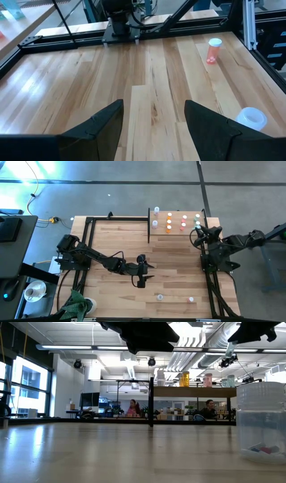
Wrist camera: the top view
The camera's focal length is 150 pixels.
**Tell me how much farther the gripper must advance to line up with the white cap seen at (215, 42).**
about 26 cm

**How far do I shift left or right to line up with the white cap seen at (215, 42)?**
right: 16 cm

